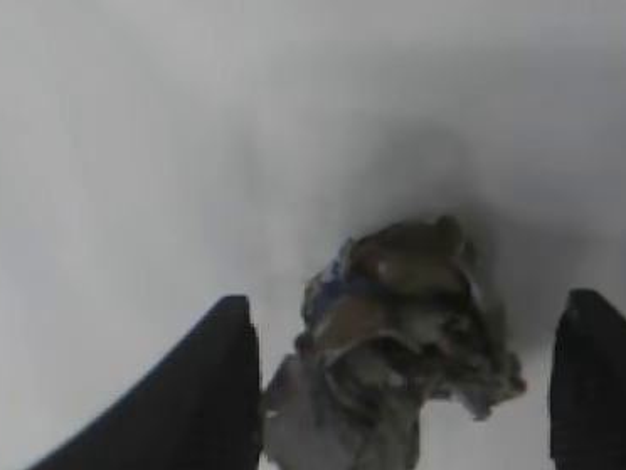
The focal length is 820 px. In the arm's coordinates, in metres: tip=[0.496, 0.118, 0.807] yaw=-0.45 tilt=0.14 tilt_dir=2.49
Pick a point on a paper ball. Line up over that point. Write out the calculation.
Paper ball: pixel (391, 379)
Going straight down, the gripper lands at: (401, 316)
Offset right in the picture ≈ 0.000 m
Offset up in the picture ≈ -0.002 m
Picture right, in the arm's axes = (cos(yaw), sin(yaw)) = (cos(-0.45), sin(-0.45)) = (0.900, -0.435)
Picture up, in the arm's axes = (-sin(yaw), cos(yaw)) = (0.435, 0.900)
Move = offset right · picture right + offset up · picture up = 0.000 · (0.900, -0.435) + (-0.002) · (0.435, 0.900) = (-0.001, -0.002) m
Target = tip + move = (0.496, 0.118) + (-0.001, -0.002) = (0.495, 0.116) m
Distance to move = √((-0.001)² + (-0.002)²) = 0.002 m
Lined up before the move (within 0.02 m)? 0.002 < 0.02, so yes
